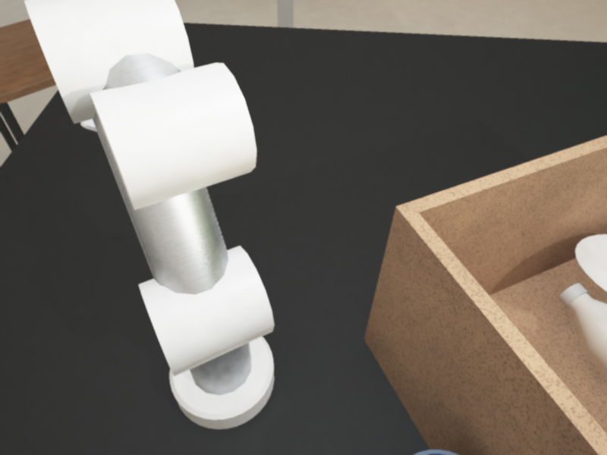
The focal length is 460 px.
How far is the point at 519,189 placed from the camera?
415 millimetres

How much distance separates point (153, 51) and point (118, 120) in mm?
60

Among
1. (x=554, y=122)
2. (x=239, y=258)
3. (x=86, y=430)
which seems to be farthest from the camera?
(x=554, y=122)

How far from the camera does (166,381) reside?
49.9cm

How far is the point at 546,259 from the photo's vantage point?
1.888 feet

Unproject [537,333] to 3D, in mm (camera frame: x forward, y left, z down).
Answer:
(544, -274, 124)

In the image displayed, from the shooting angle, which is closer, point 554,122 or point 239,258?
point 239,258

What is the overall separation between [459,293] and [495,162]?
0.49 m

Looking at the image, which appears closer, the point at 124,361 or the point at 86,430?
the point at 86,430

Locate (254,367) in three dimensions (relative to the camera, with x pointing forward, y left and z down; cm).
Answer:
(47.5, 5.0, 14.3)

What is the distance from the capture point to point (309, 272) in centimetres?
59.9

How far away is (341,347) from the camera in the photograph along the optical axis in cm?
53.0

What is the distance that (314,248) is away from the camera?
0.63 metres

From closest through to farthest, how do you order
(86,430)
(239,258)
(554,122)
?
(239,258)
(86,430)
(554,122)

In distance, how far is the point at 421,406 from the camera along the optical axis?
1.464 feet

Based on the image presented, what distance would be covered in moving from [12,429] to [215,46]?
2.609 feet

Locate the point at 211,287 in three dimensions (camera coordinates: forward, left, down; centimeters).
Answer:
(36.0, 7.2, 4.7)

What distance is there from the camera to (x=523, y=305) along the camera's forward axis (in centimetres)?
56.8

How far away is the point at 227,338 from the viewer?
367mm

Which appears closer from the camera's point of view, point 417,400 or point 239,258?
point 239,258

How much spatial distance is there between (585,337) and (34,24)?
0.57 meters

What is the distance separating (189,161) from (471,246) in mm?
293

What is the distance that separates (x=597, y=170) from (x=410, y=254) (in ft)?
0.76
